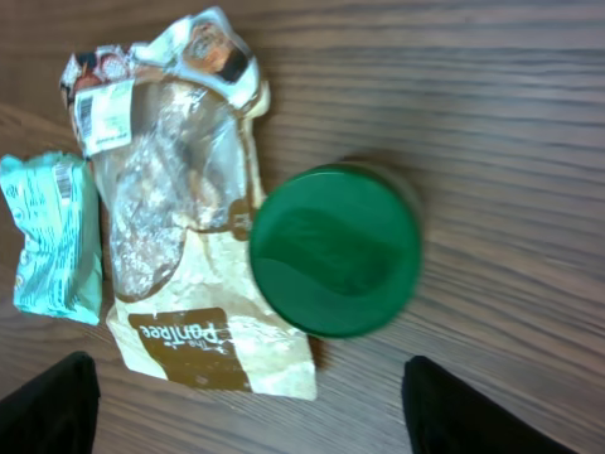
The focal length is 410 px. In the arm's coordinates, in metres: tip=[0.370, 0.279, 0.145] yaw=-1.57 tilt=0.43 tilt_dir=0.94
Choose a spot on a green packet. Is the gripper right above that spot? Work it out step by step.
Green packet: pixel (46, 183)
Where the gripper would land: (321, 288)
Error right in the picture ≈ -0.209 m
Error up in the picture ≈ 0.028 m
Picture right, in the arm's axes = (cos(yaw), sin(yaw)) = (cos(-1.57), sin(-1.57)) = (0.001, -1.000)
Picture up, in the arm's axes = (-sin(yaw), cos(yaw)) = (1.000, 0.001)
Move = error right × picture right + error up × picture up = -0.209 × (0.001, -1.000) + 0.028 × (1.000, 0.001) = (0.028, 0.209) m
New position = tip + move = (0.370, 0.279) + (0.028, 0.209) = (0.398, 0.488) m
Length of the move = √(0.028² + 0.209²) = 0.211 m
Lined up (within 0.02 m)? 0.211 ≥ 0.02, so no
